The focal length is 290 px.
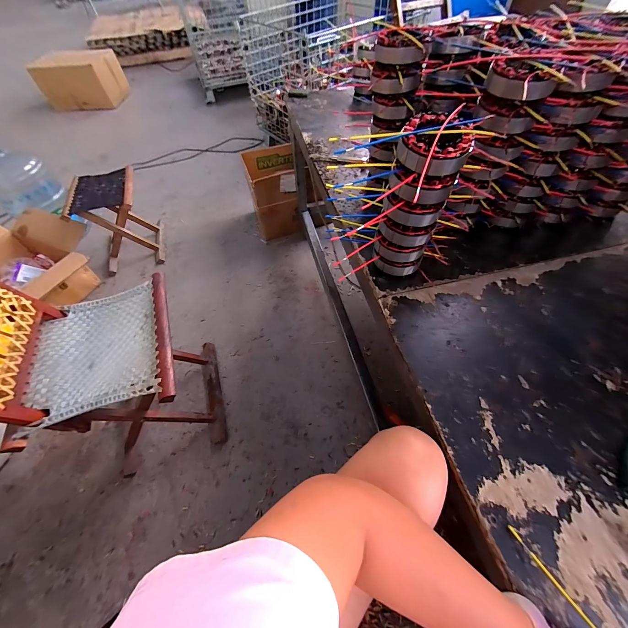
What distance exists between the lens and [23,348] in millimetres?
616

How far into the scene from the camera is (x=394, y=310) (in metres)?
0.490

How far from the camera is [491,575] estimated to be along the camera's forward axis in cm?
34.2

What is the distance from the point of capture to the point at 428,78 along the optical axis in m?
0.527

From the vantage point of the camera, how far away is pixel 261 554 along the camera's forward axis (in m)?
0.175

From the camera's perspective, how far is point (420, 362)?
1.413ft

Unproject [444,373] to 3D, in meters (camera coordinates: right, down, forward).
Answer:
(0.193, 0.088, 0.422)

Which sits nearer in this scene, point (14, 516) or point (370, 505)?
point (370, 505)

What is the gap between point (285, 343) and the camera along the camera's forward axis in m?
1.092

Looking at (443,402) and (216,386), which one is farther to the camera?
(216,386)

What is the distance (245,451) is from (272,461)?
0.308 feet

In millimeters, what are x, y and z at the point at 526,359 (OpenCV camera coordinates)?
(324, 69, 436)

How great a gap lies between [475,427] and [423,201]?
0.314 m

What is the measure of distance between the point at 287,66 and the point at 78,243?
4.627 feet

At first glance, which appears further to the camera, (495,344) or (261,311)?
(261,311)

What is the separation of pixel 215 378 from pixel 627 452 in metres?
0.991

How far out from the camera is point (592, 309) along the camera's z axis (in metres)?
0.478

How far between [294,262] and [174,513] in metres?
1.008

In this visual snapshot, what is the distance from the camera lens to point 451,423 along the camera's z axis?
38.6 cm

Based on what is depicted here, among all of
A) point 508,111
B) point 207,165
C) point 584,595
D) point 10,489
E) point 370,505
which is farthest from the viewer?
point 207,165

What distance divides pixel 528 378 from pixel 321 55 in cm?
160.4

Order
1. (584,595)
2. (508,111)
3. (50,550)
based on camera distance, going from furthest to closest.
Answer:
1. (50,550)
2. (508,111)
3. (584,595)

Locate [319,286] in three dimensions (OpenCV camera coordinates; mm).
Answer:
(23, -120, 1244)
